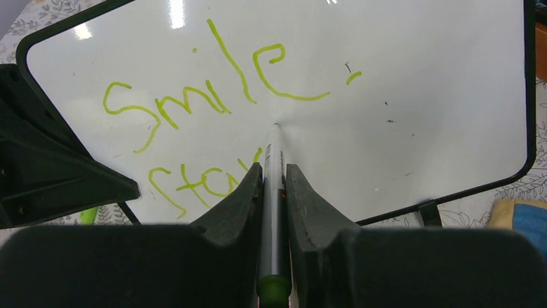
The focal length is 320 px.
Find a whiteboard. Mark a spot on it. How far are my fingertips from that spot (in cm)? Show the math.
Where the fingertips would meet: pixel (276, 172), depth ≈ 14.9 cm
Whiteboard: pixel (353, 45), depth ≈ 20.1 cm
Forward = object depth − fingertip depth = 20.1 − 14.9 = 5.2 cm
Right of the fingertips ≈ 4.8 cm
Down from the fingertips ≈ -7.2 cm
Total distance = √(forward² + right² + down²) = √(5.2² + 4.8² + (-7.2)²) = 10.1 cm
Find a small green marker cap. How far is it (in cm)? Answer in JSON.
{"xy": [273, 285], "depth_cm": 7.9}
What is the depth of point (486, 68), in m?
0.210
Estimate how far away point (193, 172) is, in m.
0.242
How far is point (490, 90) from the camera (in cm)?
21.7
